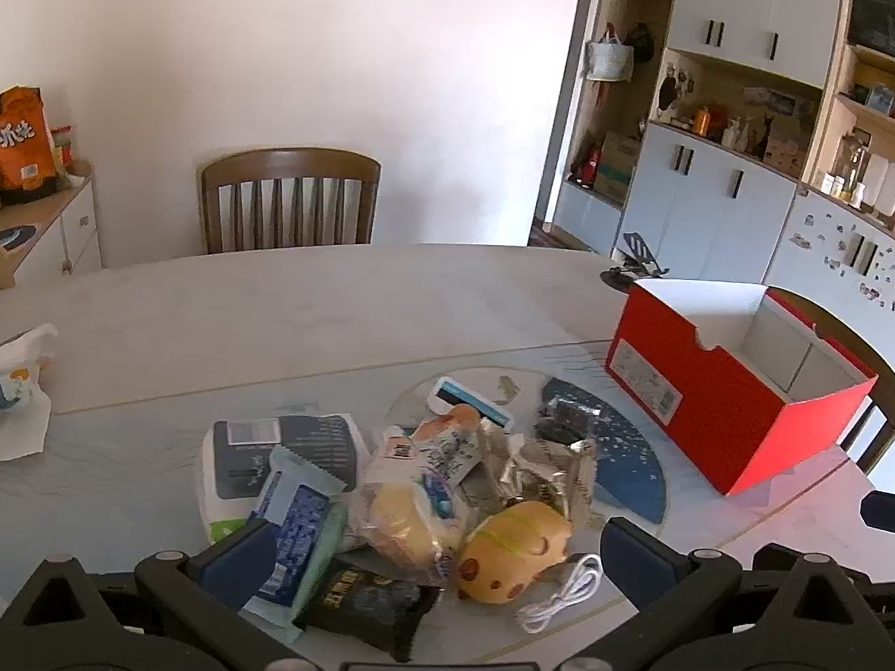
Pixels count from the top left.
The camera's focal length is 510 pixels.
If the blue-and-white packet at (293, 534) swapped spots with whatever lies at the centre of the frame, would the centre item head right or left?
=> Left
If the image is rotated 180 degrees, which side of the black packet at (370, 604) does the yellow cheese-shaped toy end up on: left or right?
=> Left
Filling the blank in 'the silver foil wrapper is to the ___ of the black packet at (370, 604)', which word makes it true, right or left?
=> Right
Suppose the lens faces south horizontally: is the blue-and-white packet at (293, 534) more to the west or east of the image centre?
=> East
